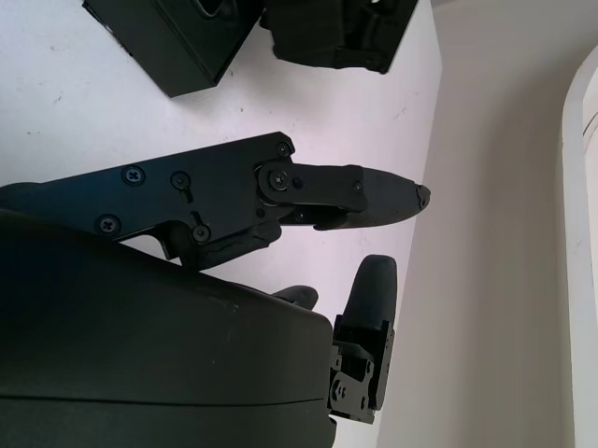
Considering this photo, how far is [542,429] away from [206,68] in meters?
0.578

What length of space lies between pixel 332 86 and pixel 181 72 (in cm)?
21.8

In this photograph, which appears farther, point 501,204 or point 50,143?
point 501,204

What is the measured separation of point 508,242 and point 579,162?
0.160m

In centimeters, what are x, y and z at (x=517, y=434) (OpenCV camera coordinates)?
(28.0, 27.9, 48.4)

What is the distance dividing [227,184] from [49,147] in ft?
0.448

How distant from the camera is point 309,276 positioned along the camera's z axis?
1.188 feet

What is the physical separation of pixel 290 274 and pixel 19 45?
9.47 inches

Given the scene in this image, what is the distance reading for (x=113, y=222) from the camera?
6.9 cm

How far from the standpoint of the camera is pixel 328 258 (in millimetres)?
393

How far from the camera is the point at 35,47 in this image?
16.3 centimetres

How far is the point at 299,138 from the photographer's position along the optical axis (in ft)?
1.100

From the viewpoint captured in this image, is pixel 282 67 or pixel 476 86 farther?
pixel 476 86

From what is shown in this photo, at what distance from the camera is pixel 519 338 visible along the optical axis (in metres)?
0.528

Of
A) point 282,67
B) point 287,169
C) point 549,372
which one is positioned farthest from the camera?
point 549,372

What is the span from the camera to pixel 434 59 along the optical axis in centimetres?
71.4

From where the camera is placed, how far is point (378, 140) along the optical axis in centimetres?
49.4

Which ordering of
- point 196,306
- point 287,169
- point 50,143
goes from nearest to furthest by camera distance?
1. point 196,306
2. point 287,169
3. point 50,143

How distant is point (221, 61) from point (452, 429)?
557 mm

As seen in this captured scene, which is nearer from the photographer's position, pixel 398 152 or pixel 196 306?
pixel 196 306

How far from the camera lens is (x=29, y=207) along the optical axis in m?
0.061

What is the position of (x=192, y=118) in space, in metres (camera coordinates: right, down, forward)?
(-0.073, -0.069, 0.235)

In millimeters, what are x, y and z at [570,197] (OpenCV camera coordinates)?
(398, -42, 550)
